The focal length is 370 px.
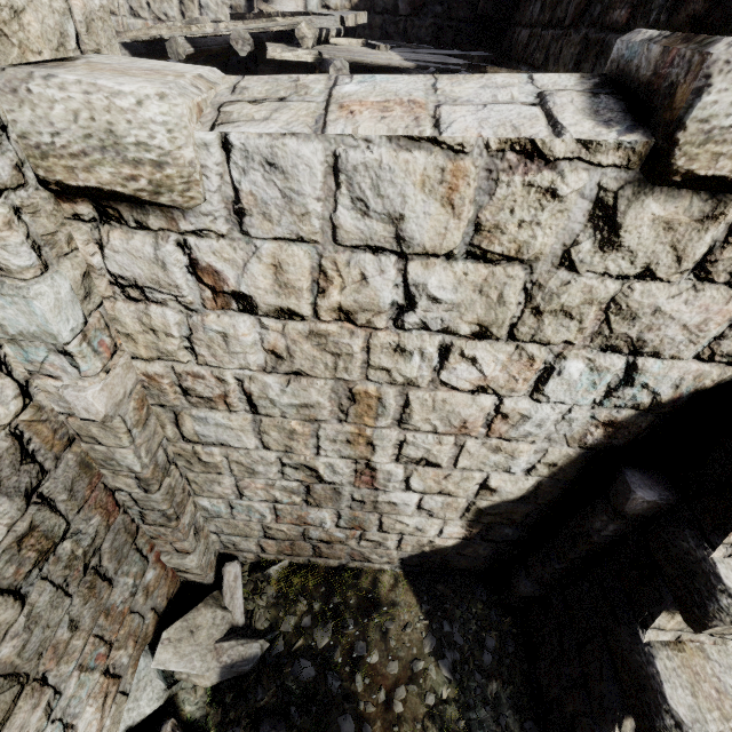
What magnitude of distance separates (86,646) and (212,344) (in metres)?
2.65

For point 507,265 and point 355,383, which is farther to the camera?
point 355,383

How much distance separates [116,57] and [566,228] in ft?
7.74

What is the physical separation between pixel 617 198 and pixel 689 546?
2410 mm

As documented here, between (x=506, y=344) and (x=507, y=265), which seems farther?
(x=506, y=344)

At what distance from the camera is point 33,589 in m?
2.27

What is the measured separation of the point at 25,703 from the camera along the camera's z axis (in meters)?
2.29

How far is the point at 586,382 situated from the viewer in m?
2.36

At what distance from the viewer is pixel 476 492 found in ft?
11.1

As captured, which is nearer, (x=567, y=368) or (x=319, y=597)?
(x=567, y=368)

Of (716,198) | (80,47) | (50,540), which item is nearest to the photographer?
(716,198)

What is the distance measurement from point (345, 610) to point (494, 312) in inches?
171

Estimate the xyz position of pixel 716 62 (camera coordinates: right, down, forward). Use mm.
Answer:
(1188, -1029, 1240)

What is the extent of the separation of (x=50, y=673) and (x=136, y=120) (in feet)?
11.3

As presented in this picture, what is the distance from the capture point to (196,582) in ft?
15.0

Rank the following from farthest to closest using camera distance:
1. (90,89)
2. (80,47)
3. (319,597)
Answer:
1. (319,597)
2. (80,47)
3. (90,89)

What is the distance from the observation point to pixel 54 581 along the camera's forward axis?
244 cm

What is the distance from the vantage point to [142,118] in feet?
4.69

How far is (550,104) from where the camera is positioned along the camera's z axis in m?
1.60

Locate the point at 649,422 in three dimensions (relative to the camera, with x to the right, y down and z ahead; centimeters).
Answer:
(201, 40, 259)

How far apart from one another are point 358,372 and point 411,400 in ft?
1.48

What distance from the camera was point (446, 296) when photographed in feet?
6.53

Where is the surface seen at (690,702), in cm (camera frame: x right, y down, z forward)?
(225, 234, 254)
